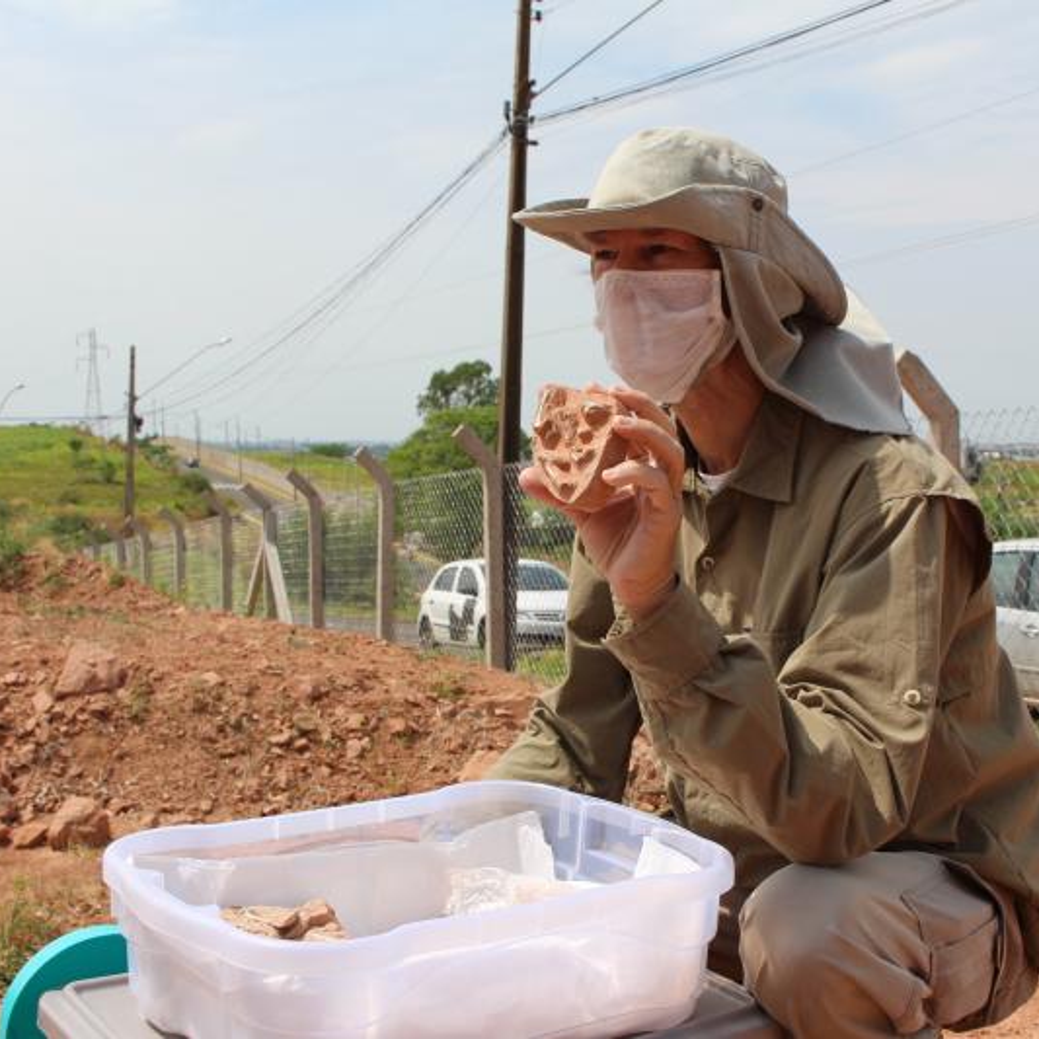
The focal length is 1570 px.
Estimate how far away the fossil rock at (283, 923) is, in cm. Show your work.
Endpoints: (227, 923), (338, 918)
True span ≈ 13.0 cm
Span in pixels = √((338 − 227)² + (923 − 918)²) = 111 px
Distance = focal length × true span / span in pixels = 1570 × 13.0 / 111 = 183.9 cm
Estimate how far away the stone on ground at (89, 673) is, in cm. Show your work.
Endpoints: (56, 676), (126, 676)
True span ≈ 32.5 cm
Span in pixels = 126 − 56 = 70 px
Distance = focal length × true span / span in pixels = 1570 × 32.5 / 70 = 728.9 cm
